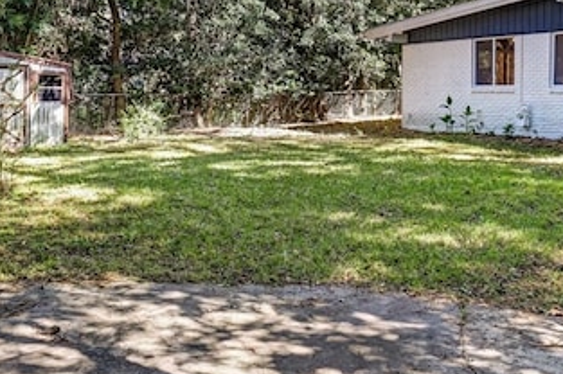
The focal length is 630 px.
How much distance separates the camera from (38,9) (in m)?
14.3

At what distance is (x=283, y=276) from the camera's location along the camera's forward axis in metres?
4.31

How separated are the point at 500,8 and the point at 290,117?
22.4 feet

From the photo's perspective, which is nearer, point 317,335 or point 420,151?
point 317,335

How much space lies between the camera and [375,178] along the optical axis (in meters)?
8.01

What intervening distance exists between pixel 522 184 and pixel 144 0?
35.2 ft

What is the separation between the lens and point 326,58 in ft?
56.2

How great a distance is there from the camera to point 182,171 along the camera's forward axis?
28.9 feet

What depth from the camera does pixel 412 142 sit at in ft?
40.0

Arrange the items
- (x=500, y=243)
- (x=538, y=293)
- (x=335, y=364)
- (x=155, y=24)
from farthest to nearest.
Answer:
(x=155, y=24) → (x=500, y=243) → (x=538, y=293) → (x=335, y=364)

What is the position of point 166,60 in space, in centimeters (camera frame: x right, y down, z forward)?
(-286, -318, 1565)

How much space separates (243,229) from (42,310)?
2119 millimetres

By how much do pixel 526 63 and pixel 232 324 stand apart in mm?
10428

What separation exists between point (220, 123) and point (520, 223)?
11.6 meters

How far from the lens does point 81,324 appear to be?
3506mm

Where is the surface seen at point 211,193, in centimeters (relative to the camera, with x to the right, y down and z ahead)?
(-78, 5, 719)

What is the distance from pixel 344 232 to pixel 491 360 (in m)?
2.43

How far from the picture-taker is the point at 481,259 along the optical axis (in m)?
4.58

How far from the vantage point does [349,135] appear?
13.9 m

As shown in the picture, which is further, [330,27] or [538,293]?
[330,27]

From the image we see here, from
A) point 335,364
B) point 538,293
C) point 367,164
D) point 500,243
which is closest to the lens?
point 335,364

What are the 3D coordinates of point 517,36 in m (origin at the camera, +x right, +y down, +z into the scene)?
(4.66, -2.97, 12.16)

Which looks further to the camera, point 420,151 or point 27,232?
point 420,151
